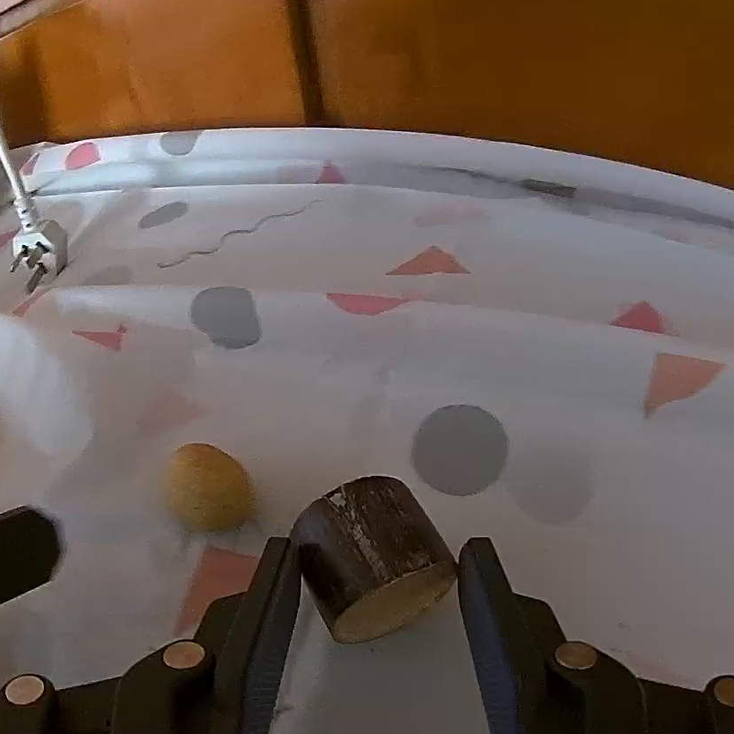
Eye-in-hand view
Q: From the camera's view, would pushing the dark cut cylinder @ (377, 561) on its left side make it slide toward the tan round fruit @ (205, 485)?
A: No.
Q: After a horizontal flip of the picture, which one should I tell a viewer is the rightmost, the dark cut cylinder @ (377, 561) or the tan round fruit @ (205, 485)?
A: The tan round fruit.
